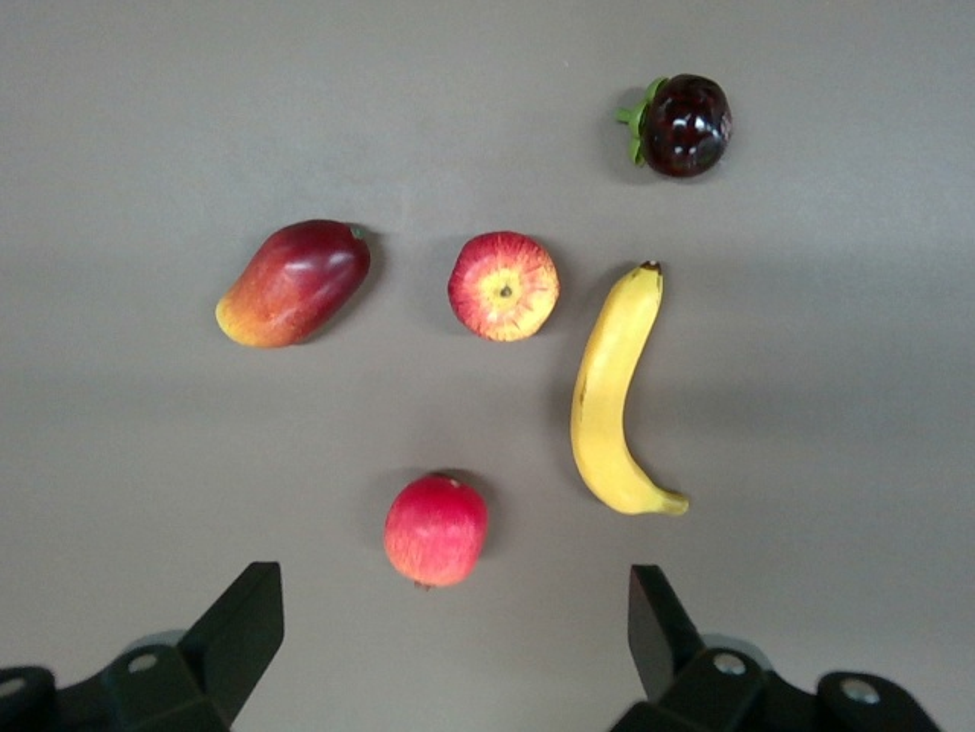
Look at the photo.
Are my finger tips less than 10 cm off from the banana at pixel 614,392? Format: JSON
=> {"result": false}
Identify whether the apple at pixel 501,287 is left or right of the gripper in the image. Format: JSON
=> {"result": "right"}
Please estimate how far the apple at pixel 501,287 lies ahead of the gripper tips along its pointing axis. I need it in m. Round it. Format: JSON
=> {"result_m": 0.22}
